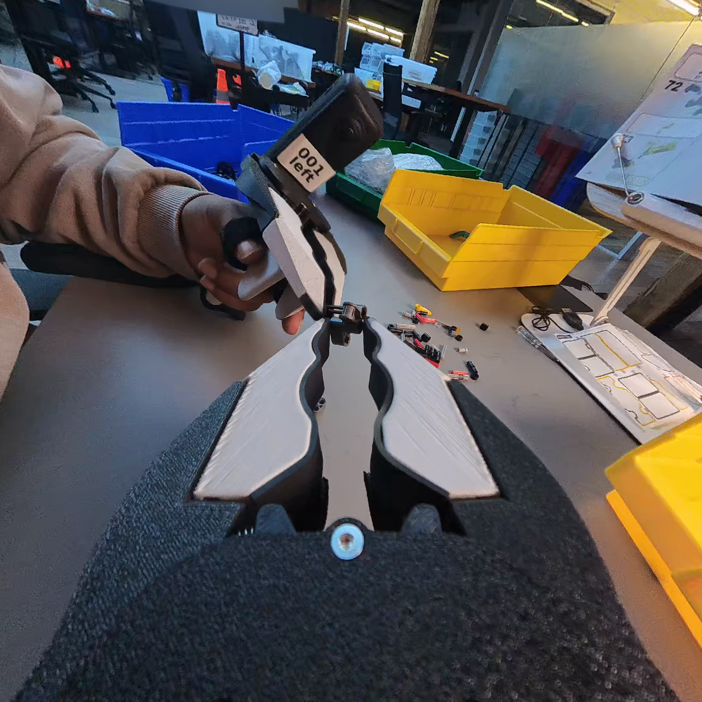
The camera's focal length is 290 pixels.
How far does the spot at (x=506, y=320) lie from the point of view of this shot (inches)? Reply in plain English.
The distance from the camera to the spot at (x=506, y=320) is 15.8 in.
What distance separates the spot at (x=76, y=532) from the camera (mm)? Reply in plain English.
The spot at (x=76, y=532) lies at roughly 152 mm from the camera.
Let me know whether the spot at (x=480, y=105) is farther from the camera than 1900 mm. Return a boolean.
True
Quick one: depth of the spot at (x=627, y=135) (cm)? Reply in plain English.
In this image, the depth of the spot at (x=627, y=135) is roughly 32.1 cm.
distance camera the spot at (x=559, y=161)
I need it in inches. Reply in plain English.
The camera is separated from the spot at (x=559, y=161) by 159.6 in.
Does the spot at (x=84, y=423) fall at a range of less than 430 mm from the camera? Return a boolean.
True
